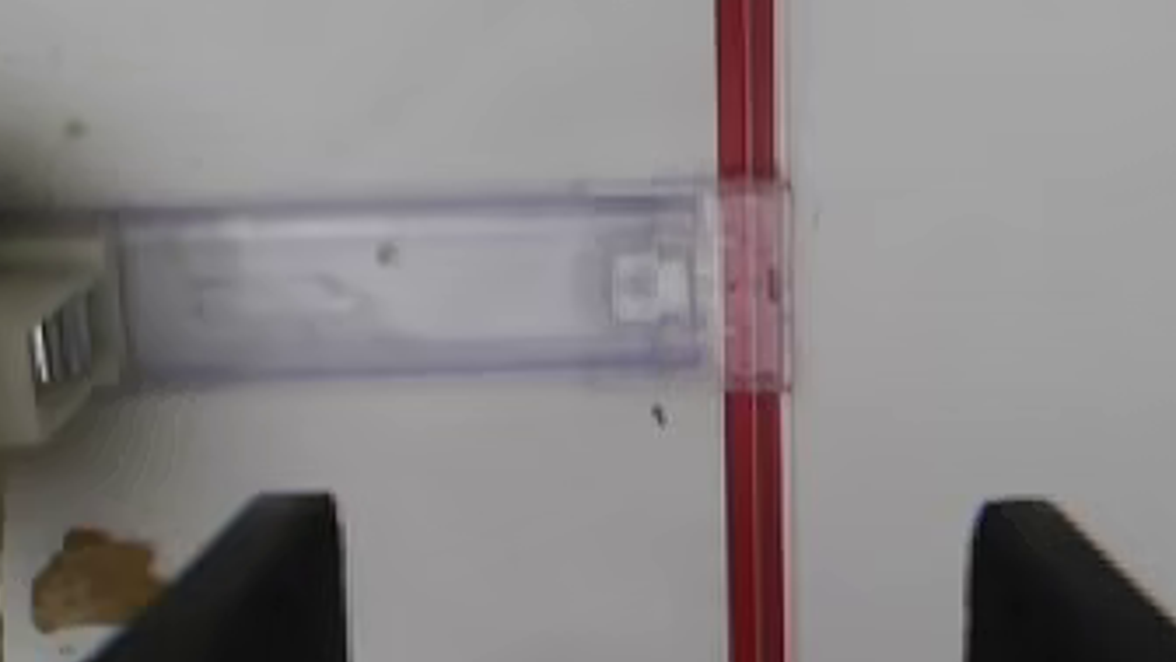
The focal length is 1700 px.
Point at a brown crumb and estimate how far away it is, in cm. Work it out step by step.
Position in the image: (103, 579)
Edge pixels: (98, 530), (98, 625)
Apparent size = 625 - 530 = 95 px
Real size ~ 1.8 cm
Depth = focal length * real size / apparent size = 1700 * 1.8 / 95 = 32.2 cm
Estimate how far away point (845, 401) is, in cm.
30.5
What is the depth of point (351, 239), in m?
0.297
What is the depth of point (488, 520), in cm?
31.0
